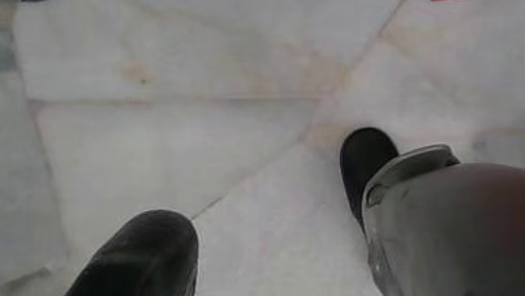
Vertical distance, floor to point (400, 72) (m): 0.00
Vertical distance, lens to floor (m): 0.62
